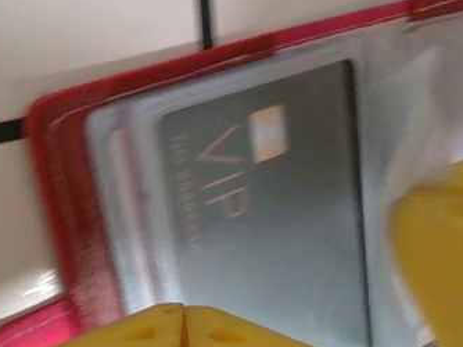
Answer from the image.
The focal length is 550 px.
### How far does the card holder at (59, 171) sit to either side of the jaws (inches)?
0.9 inches to the left

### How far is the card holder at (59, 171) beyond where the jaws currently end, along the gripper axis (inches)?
0.8 inches

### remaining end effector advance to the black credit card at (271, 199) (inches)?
1.6 inches

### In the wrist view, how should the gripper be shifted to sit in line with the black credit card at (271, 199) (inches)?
0.8 inches to the right, 0.0 inches up

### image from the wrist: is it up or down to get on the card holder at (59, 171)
Up

